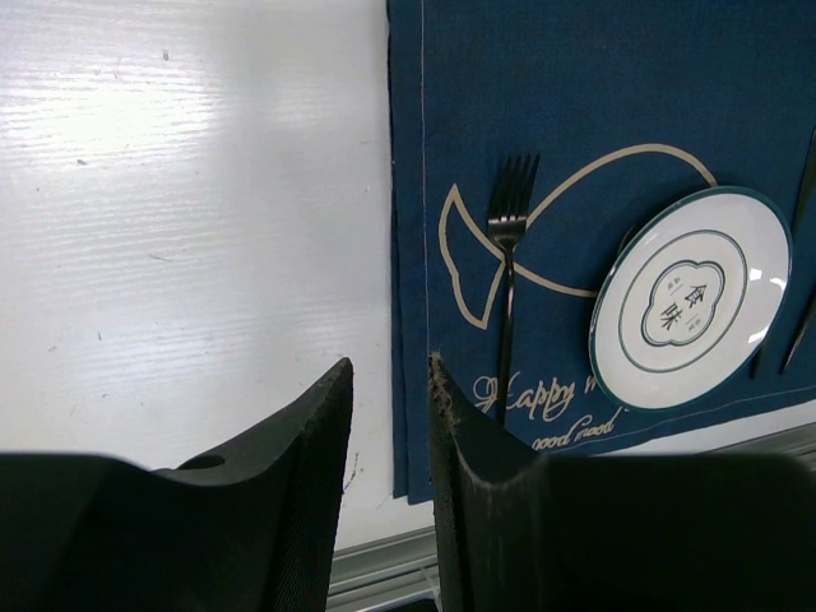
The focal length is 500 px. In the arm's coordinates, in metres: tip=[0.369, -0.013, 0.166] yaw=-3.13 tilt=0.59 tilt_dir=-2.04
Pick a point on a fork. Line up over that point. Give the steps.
Fork: pixel (517, 177)
Where the gripper would land: (319, 247)
Error right in the picture ≈ 0.120 m
Error up in the picture ≈ 0.037 m
Picture right, in the arm's axes = (cos(yaw), sin(yaw)) = (cos(-3.13), sin(-3.13)) = (-1.000, -0.012)
Picture up, in the arm's axes = (-sin(yaw), cos(yaw)) = (0.012, -1.000)
Move = error right × picture right + error up × picture up = 0.120 × (-1.000, -0.012) + 0.037 × (0.012, -1.000) = (-0.120, -0.038) m
Goal = tip + move = (0.369, -0.013) + (-0.120, -0.038) = (0.249, -0.051) m
Length of the move = √((-0.120)² + (-0.038)²) = 0.126 m
Already lined up (within 0.02 m)? 0.126 ≥ 0.02, so no
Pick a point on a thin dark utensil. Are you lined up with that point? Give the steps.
Thin dark utensil: pixel (808, 175)
Where the gripper would land: (319, 247)
Error right in the picture ≈ 0.364 m
Error up in the picture ≈ 0.033 m
Picture right, in the arm's axes = (cos(yaw), sin(yaw)) = (cos(-3.13), sin(-3.13)) = (-1.000, -0.012)
Picture up, in the arm's axes = (-sin(yaw), cos(yaw)) = (0.012, -1.000)
Move = error right × picture right + error up × picture up = 0.364 × (-1.000, -0.012) + 0.033 × (0.012, -1.000) = (-0.364, -0.037) m
Goal = tip + move = (0.369, -0.013) + (-0.364, -0.037) = (0.005, -0.050) m
Length of the move = √((-0.364)² + (-0.037)²) = 0.366 m
Lined up (within 0.02 m)? 0.366 ≥ 0.02, so no
